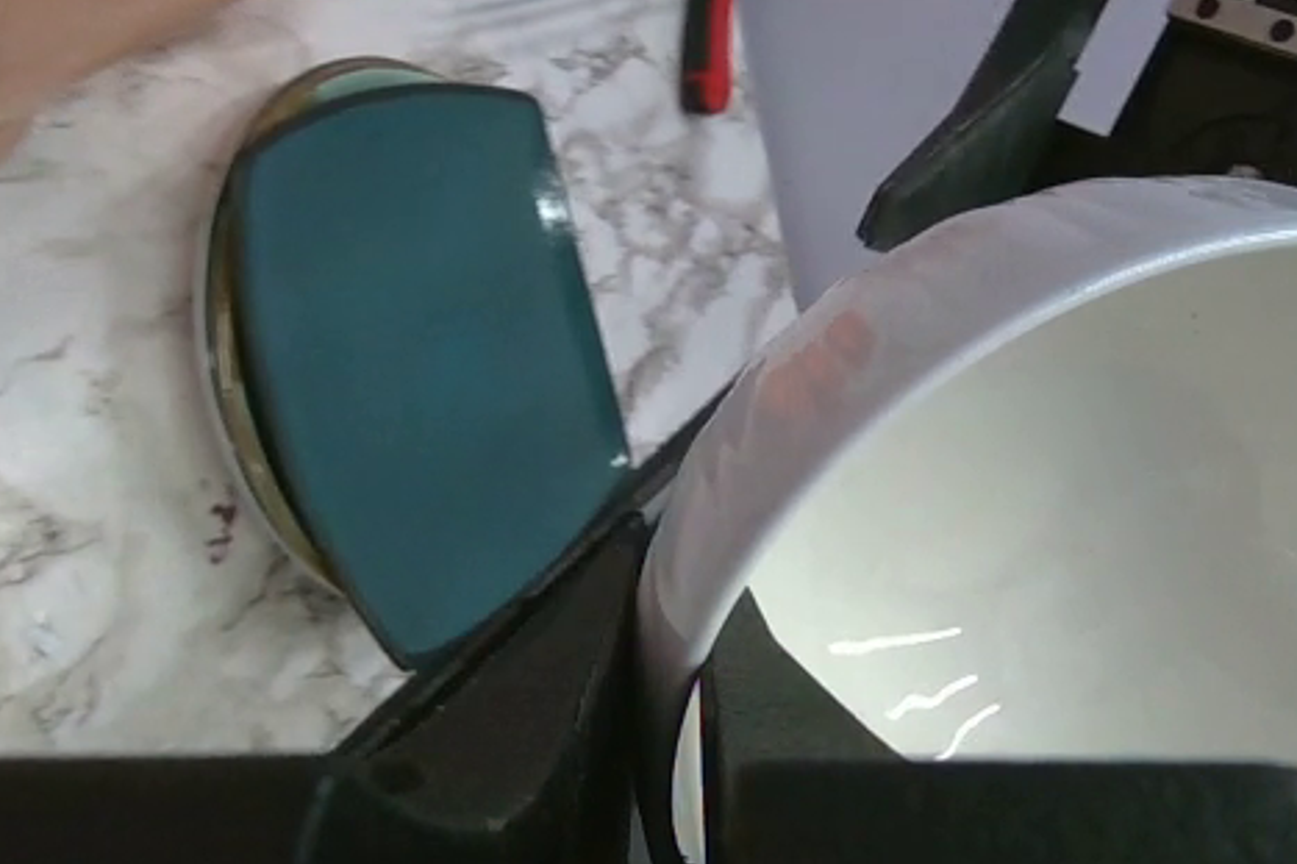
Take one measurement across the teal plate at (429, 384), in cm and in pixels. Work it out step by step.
True size ≈ 18.2 cm
Opposite edges: (354, 95), (486, 614)
Apparent size = √((486 - 354)² + (614 - 95)²) = 536 px
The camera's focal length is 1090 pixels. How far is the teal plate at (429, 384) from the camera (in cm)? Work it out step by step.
Depth = focal length × true size / apparent size = 1090 × 18.2 / 536 = 37.0 cm
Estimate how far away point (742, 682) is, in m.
0.096
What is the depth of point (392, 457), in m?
0.358
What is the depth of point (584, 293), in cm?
46.7
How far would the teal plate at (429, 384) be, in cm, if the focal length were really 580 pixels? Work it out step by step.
Depth = focal length × true size / apparent size = 580 × 18.2 / 536 = 19.7 cm
